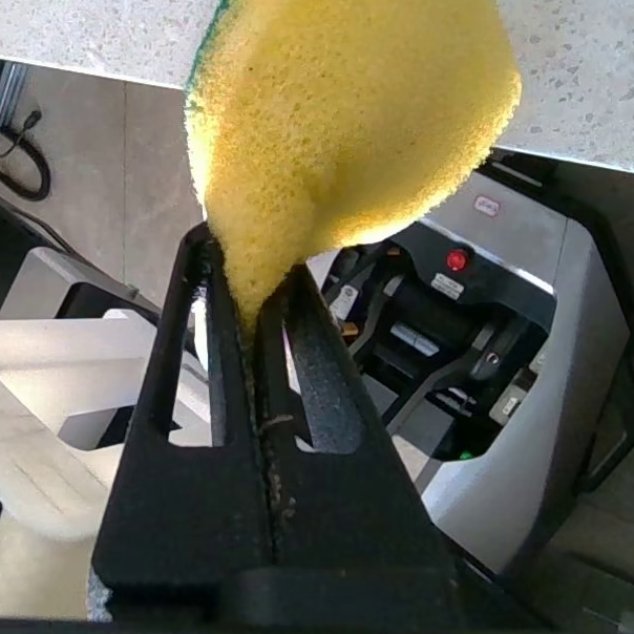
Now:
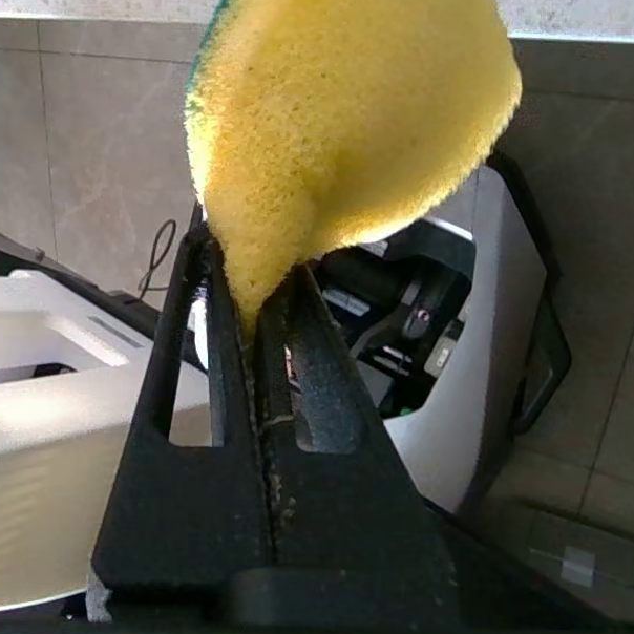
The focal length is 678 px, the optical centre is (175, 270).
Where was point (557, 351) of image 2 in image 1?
[633, 414]
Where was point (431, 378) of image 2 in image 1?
[497, 425]
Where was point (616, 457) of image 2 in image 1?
out of view
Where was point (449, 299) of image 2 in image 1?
[520, 345]
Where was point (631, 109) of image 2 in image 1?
out of view
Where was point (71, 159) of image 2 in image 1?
[147, 167]
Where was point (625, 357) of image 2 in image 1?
out of view
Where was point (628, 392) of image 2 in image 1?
out of view
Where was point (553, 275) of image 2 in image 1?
out of view
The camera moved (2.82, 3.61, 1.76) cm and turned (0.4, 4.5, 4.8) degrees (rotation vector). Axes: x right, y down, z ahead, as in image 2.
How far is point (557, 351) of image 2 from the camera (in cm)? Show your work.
In image 1: (633, 414)
Lens distortion: too large to triangulate
Depth ~ 87.4 cm
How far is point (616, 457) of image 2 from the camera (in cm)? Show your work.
In image 1: out of view, so can't triangulate
Depth ~ 106.2 cm
